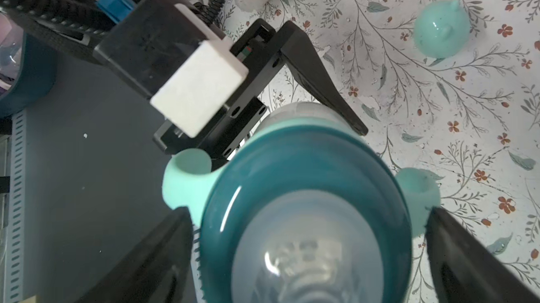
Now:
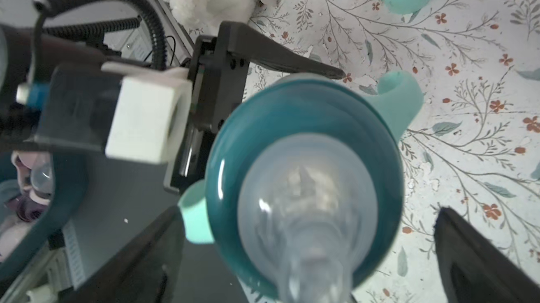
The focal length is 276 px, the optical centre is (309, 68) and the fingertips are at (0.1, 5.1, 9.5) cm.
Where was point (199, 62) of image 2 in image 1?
[247, 43]
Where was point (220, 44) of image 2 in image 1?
[276, 41]
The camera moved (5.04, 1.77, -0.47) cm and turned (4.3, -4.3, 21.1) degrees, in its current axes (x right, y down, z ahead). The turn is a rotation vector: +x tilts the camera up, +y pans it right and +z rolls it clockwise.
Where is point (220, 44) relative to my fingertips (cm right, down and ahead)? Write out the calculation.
In image 1: (276, 41)
Lens distortion: small
Corrected for the turn = (276, 41) rotated by (-4.3, 4.3, -21.1) degrees = (293, 71)
Disparity in x = 293 - 220 = 73 px
Pixels from centre = 293 - 309 = -16 px
Depth = (focal length · move right - pixels from centre · move ahead) / disparity = (276 · 5.04 - (-16) · (-0.47)) / 73 = (1391.04 - 7.52) / 73 = 1383.52 / 73 = 19.0 cm
Right of the camera = (x - centre x) · depth / focal length = (220 - 309) · 19.0 / 276 = -6.1 cm
Down from the camera = (y - centre y) · depth / focal length = (44 - 68) · 19.0 / 276 = -1.7 cm
From the fingertips = (right, down, depth) - fingertips = (-6.1, -1.7, 19.0) - (0.1, 5.1, 9.5) = (-6.2, -6.8, 9.5) cm
Between the fingers? no
